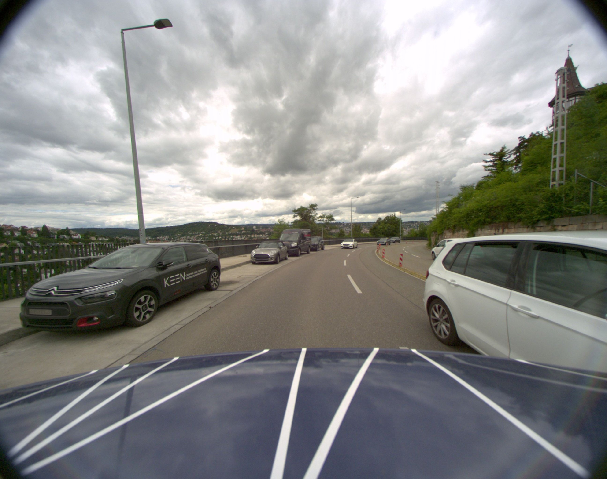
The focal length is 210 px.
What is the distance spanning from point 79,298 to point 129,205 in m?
7.23

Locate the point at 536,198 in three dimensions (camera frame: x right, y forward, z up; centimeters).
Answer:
(1224, 1127, 231)

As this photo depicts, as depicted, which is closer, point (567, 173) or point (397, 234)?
point (567, 173)

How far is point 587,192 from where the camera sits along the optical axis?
9.39 metres

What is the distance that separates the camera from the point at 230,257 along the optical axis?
53.7 ft

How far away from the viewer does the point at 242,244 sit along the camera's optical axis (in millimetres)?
18336

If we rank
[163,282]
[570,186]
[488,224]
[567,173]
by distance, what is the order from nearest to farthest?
[163,282]
[570,186]
[567,173]
[488,224]

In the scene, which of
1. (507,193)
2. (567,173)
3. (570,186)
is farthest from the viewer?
(507,193)

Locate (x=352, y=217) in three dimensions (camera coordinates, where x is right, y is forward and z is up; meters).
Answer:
(10.95, 49.10, 5.57)

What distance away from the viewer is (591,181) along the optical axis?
9334 millimetres

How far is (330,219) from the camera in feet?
174

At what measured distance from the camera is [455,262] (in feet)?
10.2

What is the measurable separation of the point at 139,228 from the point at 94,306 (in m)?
7.39

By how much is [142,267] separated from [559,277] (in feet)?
26.3

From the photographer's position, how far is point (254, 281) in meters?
8.44

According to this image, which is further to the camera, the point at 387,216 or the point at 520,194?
the point at 387,216

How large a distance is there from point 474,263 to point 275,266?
36.3ft

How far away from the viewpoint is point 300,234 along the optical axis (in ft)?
62.4

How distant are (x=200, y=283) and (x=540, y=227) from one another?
15.4 m

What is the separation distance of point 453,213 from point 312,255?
13044 millimetres

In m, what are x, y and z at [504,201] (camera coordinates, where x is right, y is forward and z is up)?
(11.65, 12.41, 2.37)

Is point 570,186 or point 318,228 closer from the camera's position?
point 570,186

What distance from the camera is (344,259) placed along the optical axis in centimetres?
1665
